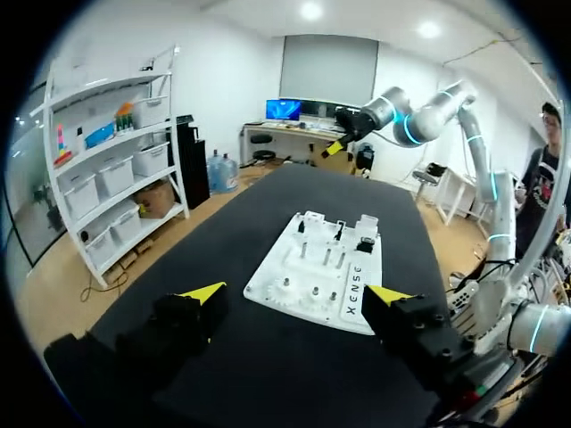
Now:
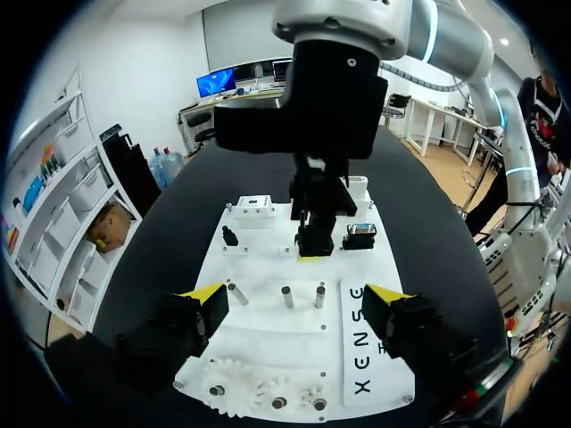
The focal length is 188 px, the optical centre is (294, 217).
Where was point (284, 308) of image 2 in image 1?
[321, 264]
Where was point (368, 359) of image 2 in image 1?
[356, 298]
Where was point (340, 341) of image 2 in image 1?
[344, 286]
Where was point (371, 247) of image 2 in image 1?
[369, 251]
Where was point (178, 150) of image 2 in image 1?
[235, 159]
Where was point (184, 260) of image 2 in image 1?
[265, 233]
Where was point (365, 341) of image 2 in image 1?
[356, 289]
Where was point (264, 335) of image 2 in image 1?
[308, 273]
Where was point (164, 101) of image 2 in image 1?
[234, 110]
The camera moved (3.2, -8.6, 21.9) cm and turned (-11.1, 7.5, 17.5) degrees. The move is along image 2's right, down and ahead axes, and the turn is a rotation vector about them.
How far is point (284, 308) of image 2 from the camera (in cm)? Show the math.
Same point in image 1: (321, 264)
Lens distortion: too large to triangulate
Depth by eye ~ 18.3 cm
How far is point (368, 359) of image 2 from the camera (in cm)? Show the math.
Same point in image 1: (356, 298)
Lens distortion: too large to triangulate
Depth by eye ~ 13.3 cm
